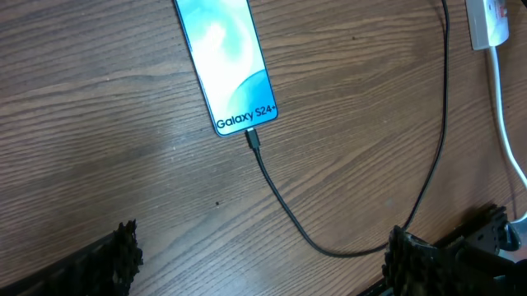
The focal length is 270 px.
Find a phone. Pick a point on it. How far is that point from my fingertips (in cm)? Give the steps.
Where the fingertips would meet: pixel (261, 243), depth ≈ 9.5 cm
Phone: pixel (216, 20), depth ≈ 27.2 cm
Forward = object depth - fingertip depth = 27.2 - 9.5 = 17.7 cm
Right of the fingertips ≈ -4.7 cm
Down from the fingertips ≈ -16.5 cm
Straight-line distance = sqrt(forward^2 + right^2 + down^2) = sqrt(17.7^2 + (-4.7)^2 + (-16.5)^2) = 24.7 cm
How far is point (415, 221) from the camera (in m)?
0.419
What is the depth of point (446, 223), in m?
0.448
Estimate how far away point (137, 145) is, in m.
0.261
